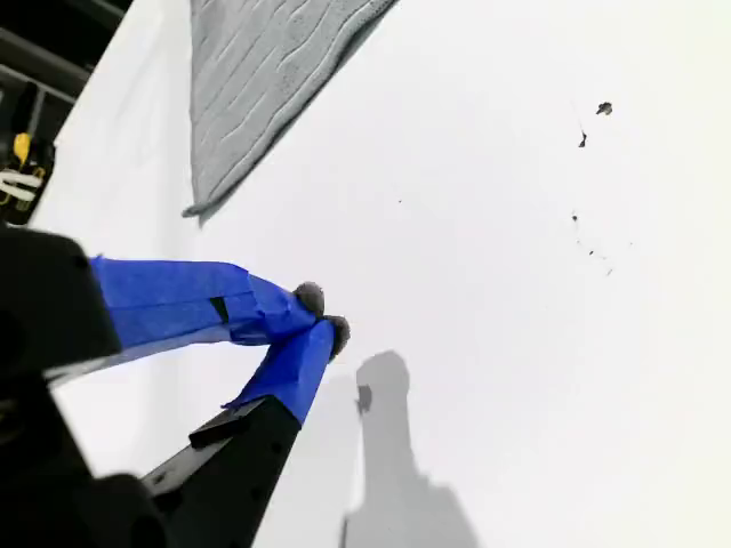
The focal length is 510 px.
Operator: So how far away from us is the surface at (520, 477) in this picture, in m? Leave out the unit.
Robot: 0.118
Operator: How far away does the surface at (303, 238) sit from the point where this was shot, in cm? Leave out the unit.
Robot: 20.7
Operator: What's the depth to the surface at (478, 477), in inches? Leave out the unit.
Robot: 4.9
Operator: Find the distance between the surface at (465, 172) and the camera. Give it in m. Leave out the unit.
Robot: 0.155
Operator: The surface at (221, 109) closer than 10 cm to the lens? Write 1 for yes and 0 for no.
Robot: 0
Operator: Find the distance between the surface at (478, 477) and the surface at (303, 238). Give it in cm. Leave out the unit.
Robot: 11.7
